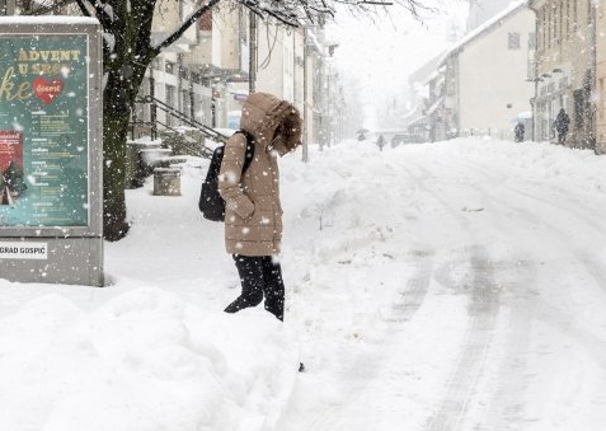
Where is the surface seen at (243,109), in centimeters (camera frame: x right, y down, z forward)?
(-40, -71, 759)

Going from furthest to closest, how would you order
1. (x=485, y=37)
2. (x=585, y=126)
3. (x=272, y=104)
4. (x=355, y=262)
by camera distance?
(x=485, y=37)
(x=585, y=126)
(x=355, y=262)
(x=272, y=104)

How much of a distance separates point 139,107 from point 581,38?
69.2ft

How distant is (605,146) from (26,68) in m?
30.0

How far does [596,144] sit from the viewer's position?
3875cm

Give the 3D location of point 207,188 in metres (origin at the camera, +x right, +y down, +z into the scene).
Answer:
(-0.65, -0.18, 7.76)

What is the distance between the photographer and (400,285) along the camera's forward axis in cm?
1089

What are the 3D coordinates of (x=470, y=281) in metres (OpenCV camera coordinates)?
(1.67, 0.66, 11.17)

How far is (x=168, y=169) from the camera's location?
2111cm

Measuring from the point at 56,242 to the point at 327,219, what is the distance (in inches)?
259

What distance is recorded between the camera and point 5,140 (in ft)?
34.3

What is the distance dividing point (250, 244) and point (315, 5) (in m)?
7.40

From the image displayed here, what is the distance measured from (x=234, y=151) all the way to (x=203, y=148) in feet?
62.1

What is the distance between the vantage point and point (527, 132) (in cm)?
6222

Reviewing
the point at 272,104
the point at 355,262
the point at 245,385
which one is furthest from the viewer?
the point at 355,262

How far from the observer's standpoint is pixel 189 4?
96.3 feet

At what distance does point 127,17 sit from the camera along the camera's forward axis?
13732 millimetres

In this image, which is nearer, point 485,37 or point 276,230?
point 276,230

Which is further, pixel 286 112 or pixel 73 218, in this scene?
pixel 73 218

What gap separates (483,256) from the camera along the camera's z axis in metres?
13.0

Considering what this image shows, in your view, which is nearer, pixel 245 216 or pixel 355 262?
pixel 245 216

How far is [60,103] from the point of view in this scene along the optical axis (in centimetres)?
1040

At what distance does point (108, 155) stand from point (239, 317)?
263 inches
